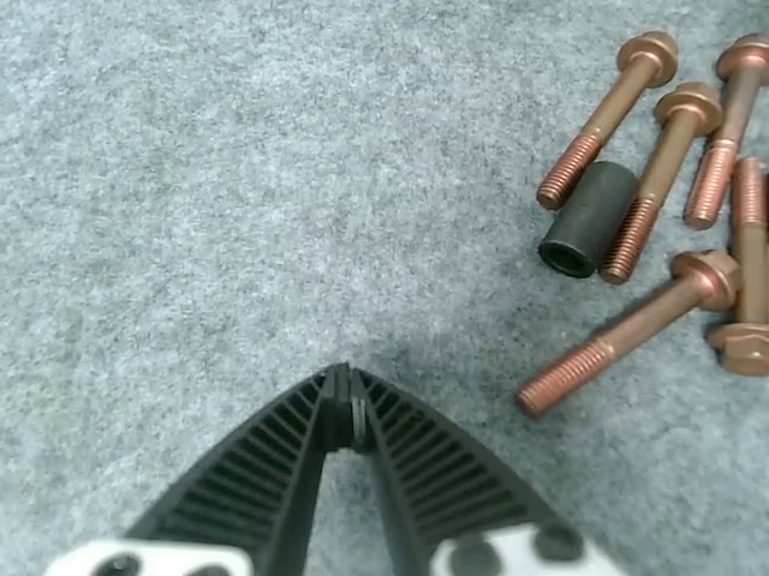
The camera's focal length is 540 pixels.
**Question:** Is the sleeve's width bigger than 3 cm? (Y/N)
**Answer:** N

**Question:** Using depth, how far is the bolts @ (625, 337) from the sleeve @ (589, 219)? I need it in centimeters. Tell me briefly.
**Answer:** Straight-line distance, the bolts to the sleeve: 3.6 cm.

**Question:** What would the sleeve measure tip to tip? I need it in centimeters. Tell me briefly.
**Answer:** The estimated length of the sleeve is 3.7 cm.

